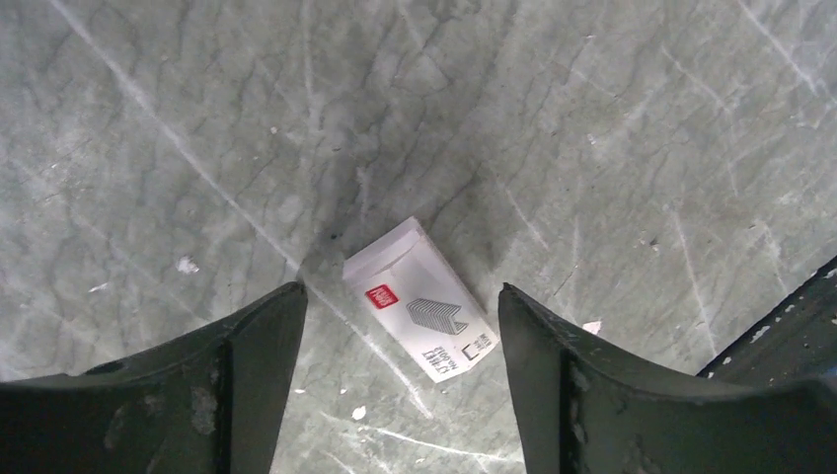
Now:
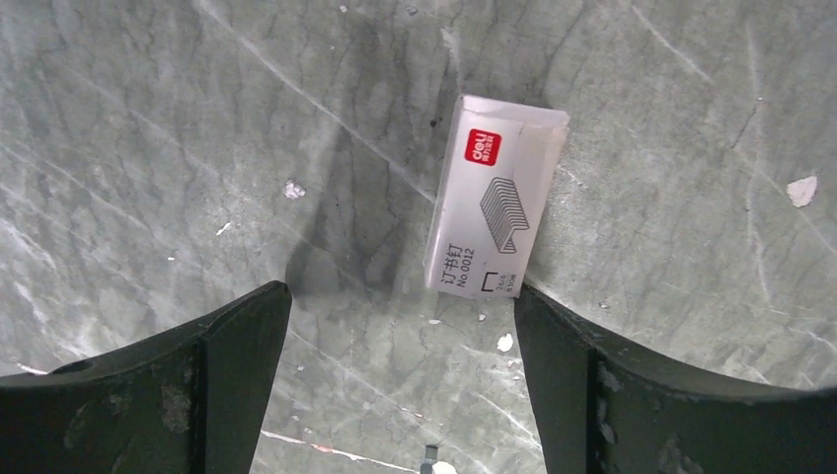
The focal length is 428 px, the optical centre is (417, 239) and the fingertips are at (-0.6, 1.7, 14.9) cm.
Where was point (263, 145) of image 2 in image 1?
[164, 222]
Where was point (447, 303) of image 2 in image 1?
[314, 377]
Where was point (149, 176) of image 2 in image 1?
[19, 225]
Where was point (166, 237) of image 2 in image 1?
[23, 285]
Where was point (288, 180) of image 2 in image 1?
[184, 256]
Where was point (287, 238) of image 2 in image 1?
[169, 305]
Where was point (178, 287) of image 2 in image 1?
[24, 334]
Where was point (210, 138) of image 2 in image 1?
[106, 205]
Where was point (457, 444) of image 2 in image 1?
out of view
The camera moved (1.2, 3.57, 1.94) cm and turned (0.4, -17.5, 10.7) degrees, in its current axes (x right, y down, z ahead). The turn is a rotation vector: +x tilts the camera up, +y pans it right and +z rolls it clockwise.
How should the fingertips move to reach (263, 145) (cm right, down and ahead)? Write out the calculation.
Same point in image 1: (164, 222)
Lens distortion: small
With the camera's turn undone = (164, 222) rotated by (-0.4, 17.5, -10.7) degrees = (318, 257)
Shift in y = 257 - 145 = 112 px
Pixels from centre = 257 - 239 = 18 px
Depth = (focal length · move down - pixels from centre · move ahead) / shift = (428 · 3.57 - 18 · 1.94) / 112 = (1527.96 - 34.92) / 112 = 1493.04 / 112 = 13.3 cm
Right of the camera = (x - centre x) · depth / focal length = (263 - 417) · 13.3 / 428 = -4.8 cm
Down from the camera = (y - centre y) · depth / focal length = (145 - 239) · 13.3 / 428 = -2.9 cm
Offset = (right, down, depth) - fingertips = (-4.8, -2.9, 13.3) - (-0.6, 1.7, 14.9) = (-4.2, -4.6, -1.6) cm
Between the fingers? no
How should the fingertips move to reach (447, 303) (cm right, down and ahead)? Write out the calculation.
Same point in image 1: (314, 377)
Lens distortion: small
With the camera's turn undone = (314, 377) rotated by (-0.4, 17.5, -10.7) degrees = (473, 382)
Shift in y = 382 - 303 = 79 px
Pixels from centre = 382 - 239 = 143 px
Depth = (focal length · move down - pixels from centre · move ahead) / shift = (428 · 3.57 - 143 · 1.94) / 79 = (1527.96 - 277.42) / 79 = 1250.54 / 79 = 15.8 cm
Right of the camera = (x - centre x) · depth / focal length = (447 - 417) · 15.8 / 428 = 1.1 cm
Down from the camera = (y - centre y) · depth / focal length = (303 - 239) · 15.8 / 428 = 2.4 cm
Offset = (right, down, depth) - fingertips = (1.1, 2.4, 15.8) - (-0.6, 1.7, 14.9) = (1.7, 0.7, 0.9) cm
Between the fingers? maybe
